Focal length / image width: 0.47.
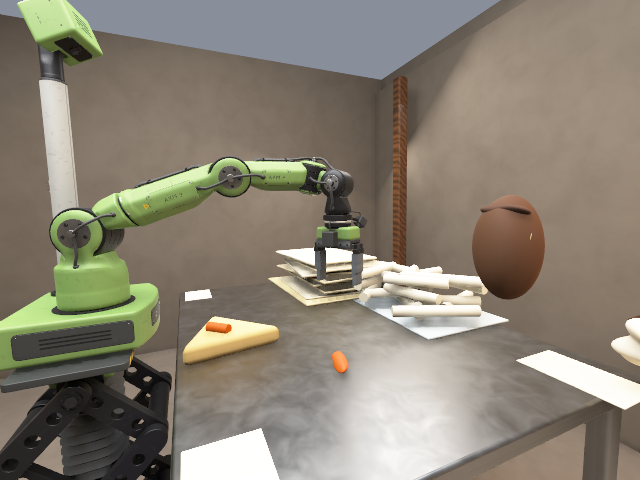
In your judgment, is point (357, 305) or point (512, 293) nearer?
point (512, 293)

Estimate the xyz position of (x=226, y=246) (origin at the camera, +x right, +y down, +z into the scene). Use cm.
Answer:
(-81.7, 5.7, 273.3)

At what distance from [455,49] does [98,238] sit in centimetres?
254.8

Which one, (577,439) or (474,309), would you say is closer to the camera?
(474,309)

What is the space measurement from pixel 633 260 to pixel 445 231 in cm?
111.9

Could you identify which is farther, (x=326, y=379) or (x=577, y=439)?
(x=577, y=439)

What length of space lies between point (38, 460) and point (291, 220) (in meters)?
2.188

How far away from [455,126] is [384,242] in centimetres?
128.6

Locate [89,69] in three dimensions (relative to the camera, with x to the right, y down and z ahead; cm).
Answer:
(-165.8, -122.7, 225.0)

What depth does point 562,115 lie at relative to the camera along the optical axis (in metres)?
1.647

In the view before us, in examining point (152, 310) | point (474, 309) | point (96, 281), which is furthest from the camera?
point (474, 309)

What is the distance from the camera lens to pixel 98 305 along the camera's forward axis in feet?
2.101

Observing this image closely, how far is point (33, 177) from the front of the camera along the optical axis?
2176 millimetres

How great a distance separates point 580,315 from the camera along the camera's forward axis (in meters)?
1.624

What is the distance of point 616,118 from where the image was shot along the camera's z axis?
1.445 meters

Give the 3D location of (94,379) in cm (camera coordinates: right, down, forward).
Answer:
(-45.4, 28.1, 63.0)

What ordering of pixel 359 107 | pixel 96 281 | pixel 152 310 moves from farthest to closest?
pixel 359 107 → pixel 152 310 → pixel 96 281

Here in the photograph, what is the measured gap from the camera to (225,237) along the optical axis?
8.935 feet

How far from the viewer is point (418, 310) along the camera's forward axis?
97.2cm

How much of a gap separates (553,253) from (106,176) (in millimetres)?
3005

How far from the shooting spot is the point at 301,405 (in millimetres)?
617

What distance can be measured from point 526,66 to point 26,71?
3.193 metres

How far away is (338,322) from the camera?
1.062 meters
